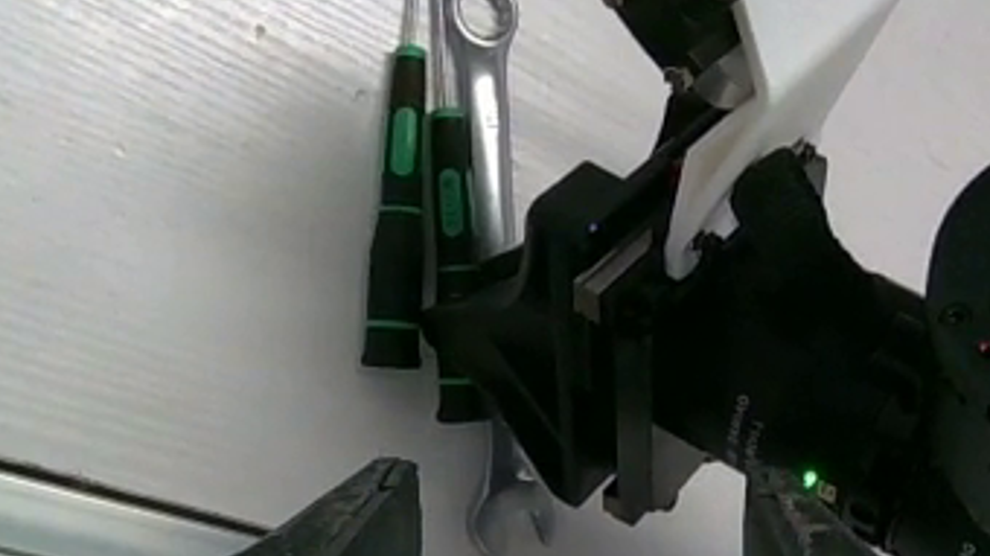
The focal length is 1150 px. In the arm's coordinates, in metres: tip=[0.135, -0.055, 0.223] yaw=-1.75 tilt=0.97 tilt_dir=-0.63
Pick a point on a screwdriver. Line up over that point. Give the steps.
Screwdriver: at (397, 251)
Spot straight below the gripper: (209, 384)
Error right in the picture ≈ 0.053 m
Error up in the picture ≈ 0.040 m
Picture right, in the arm's axes = (cos(yaw), sin(yaw)) = (cos(-1.75), sin(-1.75)) = (-0.178, -0.984)
Picture up, in the arm's axes = (-sin(yaw), cos(yaw)) = (0.984, -0.178)
Move = error right × picture right + error up × picture up = 0.053 × (-0.178, -0.984) + 0.040 × (0.984, -0.178) = (0.030, -0.059) m
New position = tip + move = (0.135, -0.055) + (0.030, -0.059) = (0.165, -0.114) m
Distance to move = √(0.030² + (-0.059)²) = 0.066 m
Lined up before moving (within 0.02 m)? 0.066 ≥ 0.02, so no
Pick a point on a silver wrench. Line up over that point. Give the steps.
Silver wrench: at (481, 10)
Spot straight below the gripper: (209, 384)
Error right in the picture ≈ 0.085 m
Error up in the picture ≈ 0.118 m
Picture right, in the arm's axes = (cos(yaw), sin(yaw)) = (cos(-1.75), sin(-1.75)) = (-0.178, -0.984)
Picture up, in the arm's axes = (-sin(yaw), cos(yaw)) = (0.984, -0.178)
Move = error right × picture right + error up × picture up = 0.085 × (-0.178, -0.984) + 0.118 × (0.984, -0.178) = (0.101, -0.105) m
New position = tip + move = (0.135, -0.055) + (0.101, -0.105) = (0.236, -0.160) m
Distance to move = √(0.101² + (-0.105)²) = 0.146 m
Lined up before moving (within 0.02 m)? 0.146 ≥ 0.02, so no
